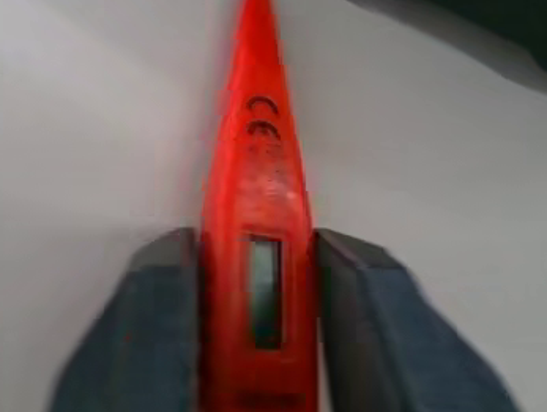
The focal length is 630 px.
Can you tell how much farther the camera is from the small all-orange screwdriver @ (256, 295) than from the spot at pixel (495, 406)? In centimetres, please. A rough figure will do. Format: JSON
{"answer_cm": 2}
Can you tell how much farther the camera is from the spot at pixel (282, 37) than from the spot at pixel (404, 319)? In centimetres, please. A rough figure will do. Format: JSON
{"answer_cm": 4}
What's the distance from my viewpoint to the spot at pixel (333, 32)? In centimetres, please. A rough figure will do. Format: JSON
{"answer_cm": 11}
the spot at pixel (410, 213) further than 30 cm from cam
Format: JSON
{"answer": false}
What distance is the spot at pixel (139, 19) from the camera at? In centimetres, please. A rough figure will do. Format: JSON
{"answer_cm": 11}
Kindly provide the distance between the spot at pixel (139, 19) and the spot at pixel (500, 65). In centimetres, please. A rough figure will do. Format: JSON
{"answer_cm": 7}
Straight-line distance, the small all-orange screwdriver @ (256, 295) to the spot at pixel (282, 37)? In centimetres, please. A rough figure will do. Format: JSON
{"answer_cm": 5}
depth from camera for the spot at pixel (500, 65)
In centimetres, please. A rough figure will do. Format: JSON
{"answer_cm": 12}
